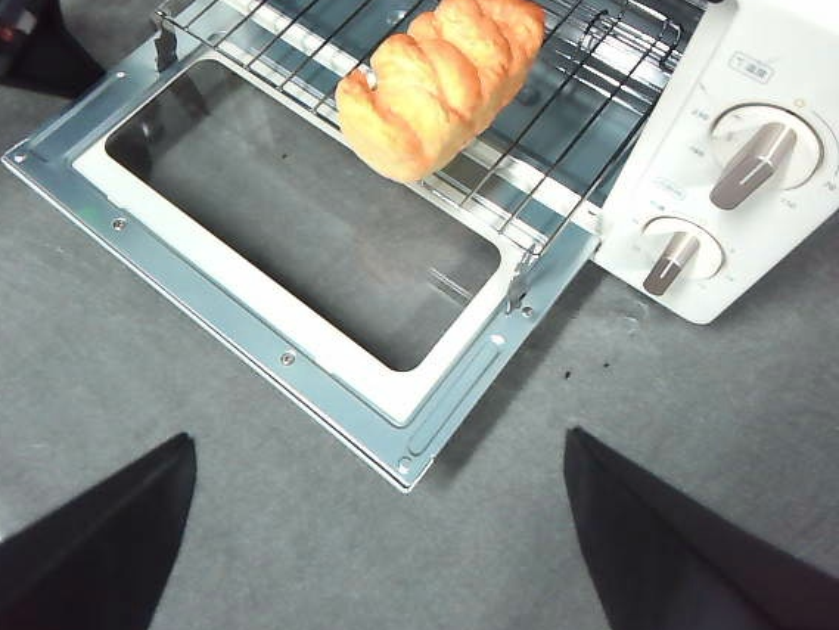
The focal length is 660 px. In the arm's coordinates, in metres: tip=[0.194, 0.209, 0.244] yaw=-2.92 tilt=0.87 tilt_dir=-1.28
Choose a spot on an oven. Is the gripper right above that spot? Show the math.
Oven: pixel (664, 151)
Going straight down, the gripper lands at: (413, 575)
Offset right in the picture ≈ 0.105 m
Offset up in the picture ≈ 0.143 m
Picture right, in the arm's axes = (cos(yaw), sin(yaw)) = (cos(-2.92), sin(-2.92)) = (-0.976, -0.220)
Picture up, in the arm's axes = (-sin(yaw), cos(yaw)) = (0.220, -0.976)
Move = offset right · picture right + offset up · picture up = 0.105 · (-0.976, -0.220) + 0.143 · (0.220, -0.976) = (-0.071, -0.163) m
Goal = tip + move = (0.194, 0.209) + (-0.071, -0.163) = (0.123, 0.046) m
Length of the move = √((-0.071)² + (-0.163)²) = 0.178 m
Lined up (within 0.02 m)? 0.178 ≥ 0.02, so no
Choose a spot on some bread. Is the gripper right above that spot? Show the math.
Bread: pixel (447, 74)
Going straight down, the gripper lands at: (413, 575)
Offset right in the picture ≈ 0.021 m
Offset up in the picture ≈ 0.191 m
Picture right, in the arm's axes = (cos(yaw), sin(yaw)) = (cos(-2.92), sin(-2.92)) = (-0.976, -0.220)
Picture up, in the arm's axes = (-sin(yaw), cos(yaw)) = (0.220, -0.976)
Move = offset right · picture right + offset up · picture up = 0.021 · (-0.976, -0.220) + 0.191 · (0.220, -0.976) = (0.022, -0.191) m
Goal = tip + move = (0.194, 0.209) + (0.022, -0.191) = (0.216, 0.018) m
Length of the move = √(0.022² + (-0.191)²) = 0.192 m
Lined up (within 0.02 m)? 0.192 ≥ 0.02, so no
